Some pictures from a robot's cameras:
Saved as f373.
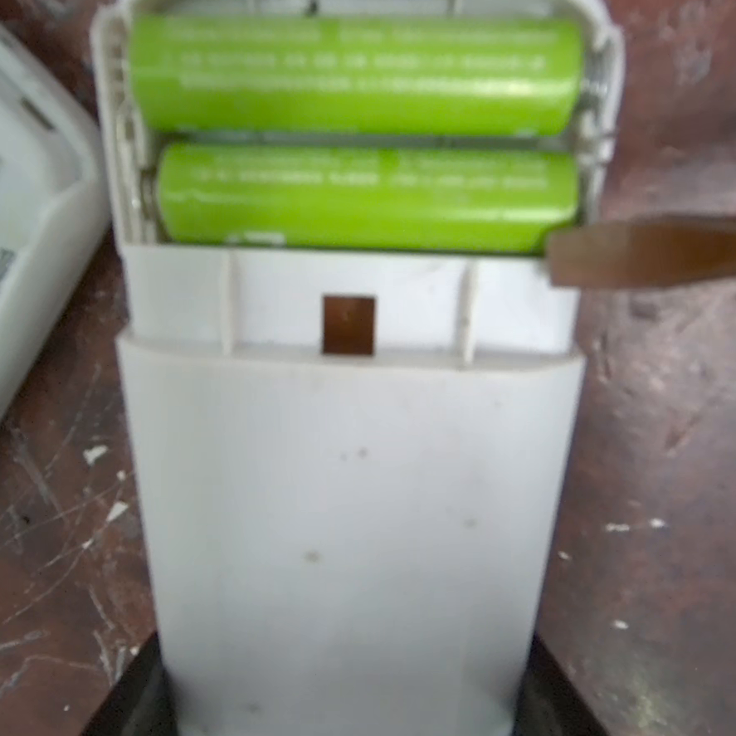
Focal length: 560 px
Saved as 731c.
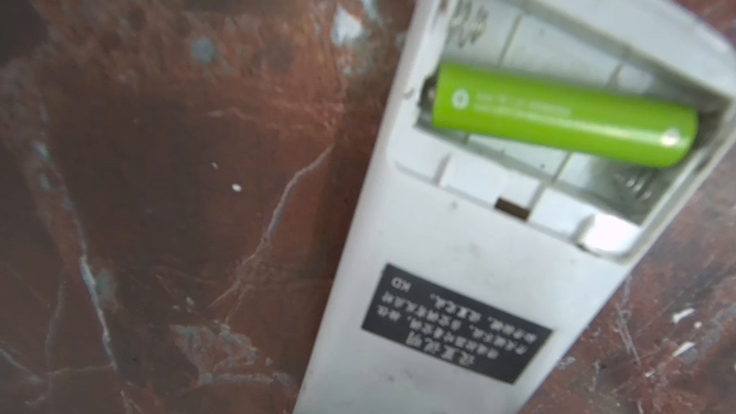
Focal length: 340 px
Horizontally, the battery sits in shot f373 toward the left.
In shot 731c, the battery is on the right.
